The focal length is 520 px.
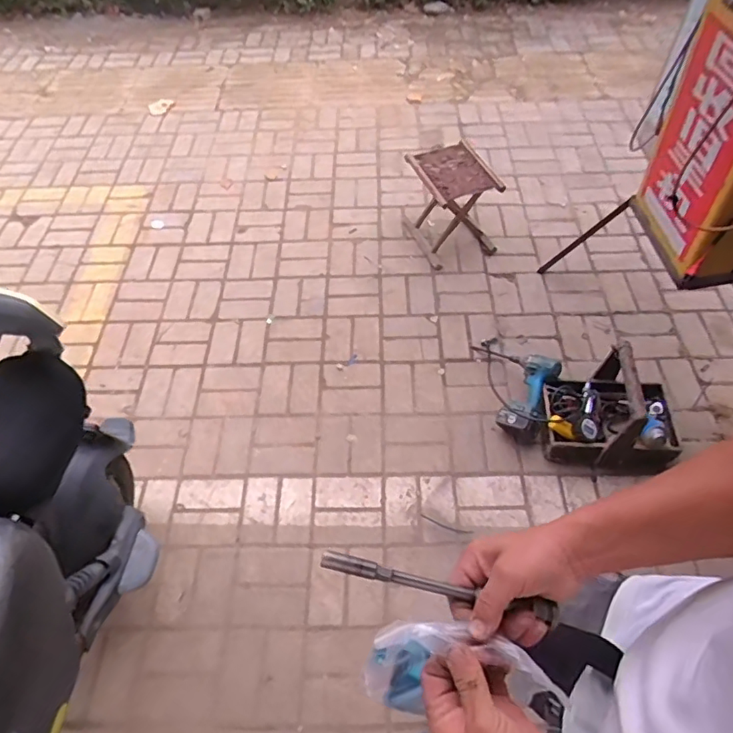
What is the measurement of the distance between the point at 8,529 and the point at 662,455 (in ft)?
4.97

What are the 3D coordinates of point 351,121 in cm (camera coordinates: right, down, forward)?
(-6.7, -110.0, 234.4)

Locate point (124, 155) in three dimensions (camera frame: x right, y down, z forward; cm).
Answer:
(-108.0, -94.3, 233.3)

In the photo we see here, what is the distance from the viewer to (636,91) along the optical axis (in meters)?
2.29

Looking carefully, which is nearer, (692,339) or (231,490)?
(231,490)

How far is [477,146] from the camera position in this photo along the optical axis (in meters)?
2.21

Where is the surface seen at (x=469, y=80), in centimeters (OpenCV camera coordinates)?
(48.1, -132.9, 243.1)

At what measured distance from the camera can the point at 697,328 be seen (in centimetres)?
168.0

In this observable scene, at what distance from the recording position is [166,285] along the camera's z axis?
1.92 meters

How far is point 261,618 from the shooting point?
1.29 metres

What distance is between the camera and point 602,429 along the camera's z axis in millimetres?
1466

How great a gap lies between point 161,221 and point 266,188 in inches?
17.36

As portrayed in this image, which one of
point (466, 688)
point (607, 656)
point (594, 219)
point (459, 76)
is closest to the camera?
point (466, 688)

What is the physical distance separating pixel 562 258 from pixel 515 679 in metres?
1.68

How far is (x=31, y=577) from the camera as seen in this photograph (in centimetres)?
83.8

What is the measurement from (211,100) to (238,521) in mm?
2033

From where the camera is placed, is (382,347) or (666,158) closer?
(666,158)

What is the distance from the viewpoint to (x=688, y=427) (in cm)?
148.9

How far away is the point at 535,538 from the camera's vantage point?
430 millimetres

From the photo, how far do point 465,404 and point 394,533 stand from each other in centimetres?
44.5

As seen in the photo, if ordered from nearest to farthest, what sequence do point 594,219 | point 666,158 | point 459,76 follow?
1. point 666,158
2. point 594,219
3. point 459,76

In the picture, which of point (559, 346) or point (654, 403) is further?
point (559, 346)

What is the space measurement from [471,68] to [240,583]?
95.24 inches
